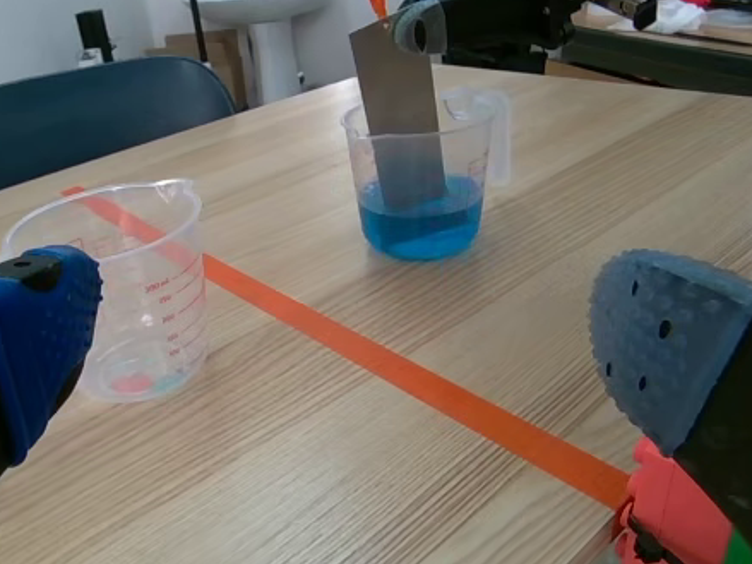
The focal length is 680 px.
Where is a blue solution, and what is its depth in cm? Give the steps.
Position in the image: (437, 228)
Endpoints: (361, 223), (479, 215)
Size in pixels = sqrt((479 - 361)**2 + (223 - 215)**2) = 118 px
Physical size ~ 7.3 cm
Distance = focal length * physical size / size in pixels = 680 * 7.3 / 118 = 42.1 cm
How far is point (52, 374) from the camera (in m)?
0.105
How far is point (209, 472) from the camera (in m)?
0.286
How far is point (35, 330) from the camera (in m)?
0.099
